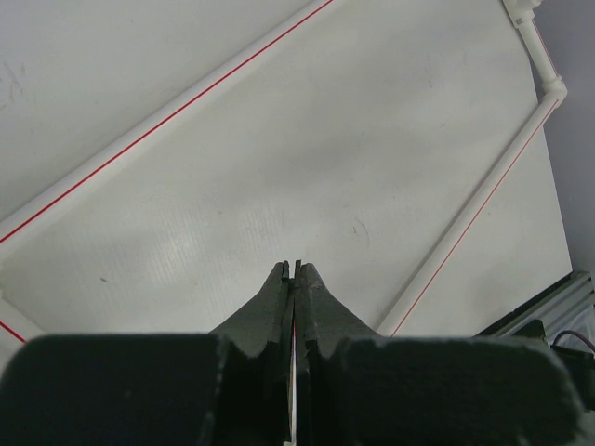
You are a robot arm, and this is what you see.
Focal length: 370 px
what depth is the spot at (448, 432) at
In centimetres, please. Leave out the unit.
2.9
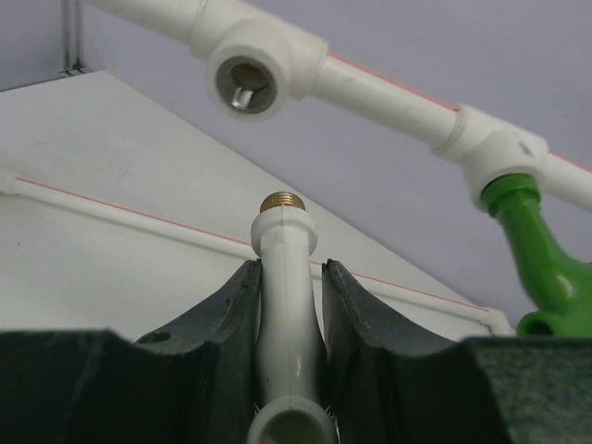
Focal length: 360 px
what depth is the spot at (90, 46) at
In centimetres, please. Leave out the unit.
79.4
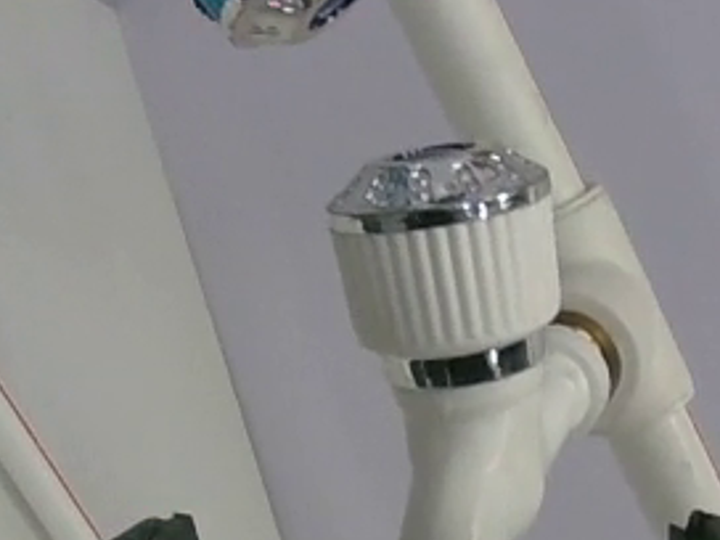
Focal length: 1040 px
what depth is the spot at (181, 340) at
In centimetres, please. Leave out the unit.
81.1
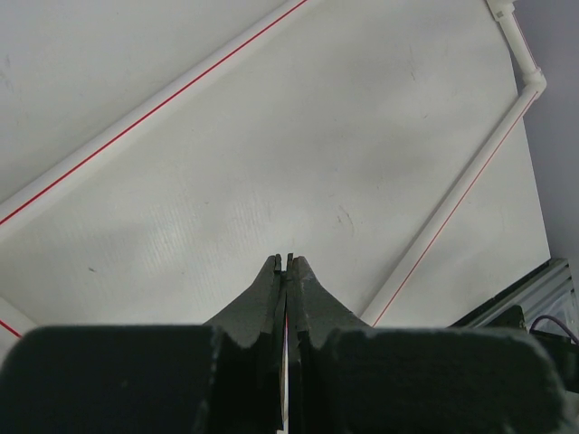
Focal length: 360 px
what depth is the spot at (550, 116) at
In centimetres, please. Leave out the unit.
70.0
